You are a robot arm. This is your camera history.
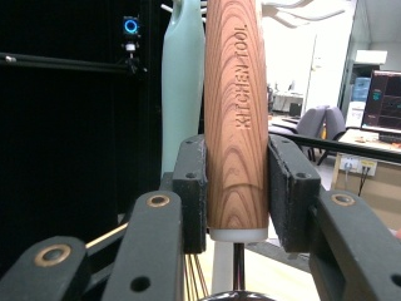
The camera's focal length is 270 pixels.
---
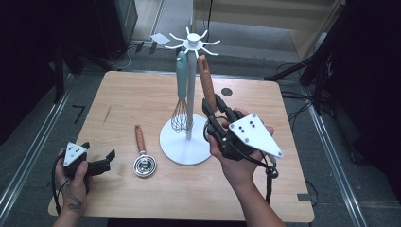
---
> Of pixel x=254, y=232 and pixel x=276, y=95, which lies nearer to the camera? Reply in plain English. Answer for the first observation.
The nearer to the camera, of pixel x=254, y=232 and pixel x=276, y=95, is pixel x=254, y=232.
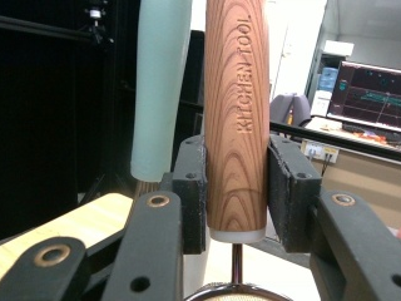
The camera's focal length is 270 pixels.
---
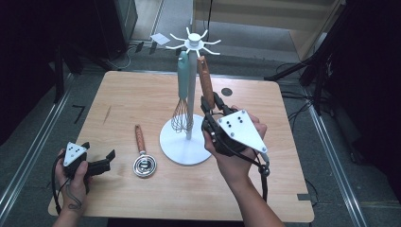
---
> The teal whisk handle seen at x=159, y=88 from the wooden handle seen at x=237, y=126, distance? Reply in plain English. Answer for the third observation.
The Euclidean distance from the teal whisk handle seen at x=159, y=88 to the wooden handle seen at x=237, y=126 measures 0.06 m.
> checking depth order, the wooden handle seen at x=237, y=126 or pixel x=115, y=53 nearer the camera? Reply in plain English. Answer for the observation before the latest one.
Of the wooden handle seen at x=237, y=126 and pixel x=115, y=53, the camera is closer to the wooden handle seen at x=237, y=126.
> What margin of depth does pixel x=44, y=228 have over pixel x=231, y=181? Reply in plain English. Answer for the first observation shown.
From the camera, pixel x=44, y=228 is more distant than pixel x=231, y=181 by 1.15 m.
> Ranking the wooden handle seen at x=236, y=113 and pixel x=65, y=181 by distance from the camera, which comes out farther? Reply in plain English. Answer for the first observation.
Comparing pixel x=65, y=181 and the wooden handle seen at x=236, y=113, the more distant object is pixel x=65, y=181.
